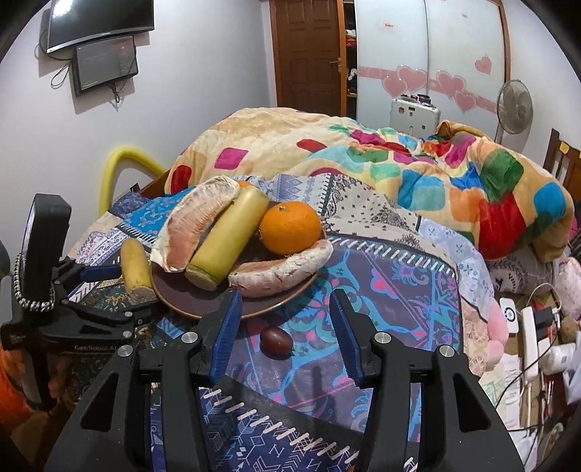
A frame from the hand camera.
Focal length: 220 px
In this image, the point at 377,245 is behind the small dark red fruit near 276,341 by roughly 8.6 cm.
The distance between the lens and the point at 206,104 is 151.3 cm.
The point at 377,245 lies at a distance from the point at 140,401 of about 24.9 cm.
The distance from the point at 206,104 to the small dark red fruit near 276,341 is 191.5 cm.
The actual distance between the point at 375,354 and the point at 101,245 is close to 39.9 cm.
